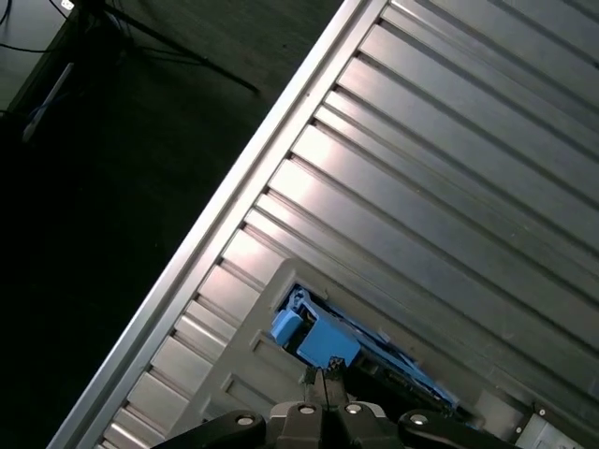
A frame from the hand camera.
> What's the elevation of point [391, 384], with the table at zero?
approx. 15.4 centimetres
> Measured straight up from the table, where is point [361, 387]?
approx. 15.4 centimetres
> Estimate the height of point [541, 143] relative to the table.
approx. 0.0 centimetres
